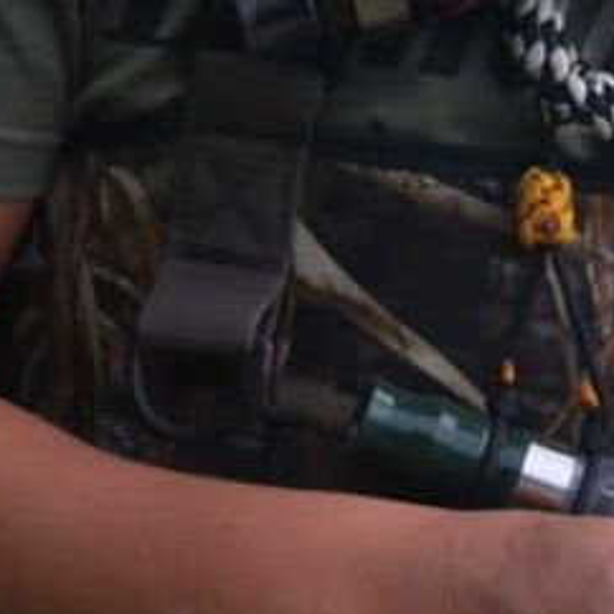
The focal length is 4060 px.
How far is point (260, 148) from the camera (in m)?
1.230
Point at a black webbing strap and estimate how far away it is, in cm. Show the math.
Pixel: (232, 214)
Edge pixels: (199, 366), (265, 59)
Apparent size = √((265 - 199)² + (366 - 59)²) = 314 px
Actual size ≈ 9.5 cm
Distance from the camera = focal length · actual size / apparent size = 4060 · 9.5 / 314 = 122.8 cm
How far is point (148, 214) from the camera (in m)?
1.252
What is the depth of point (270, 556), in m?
1.169
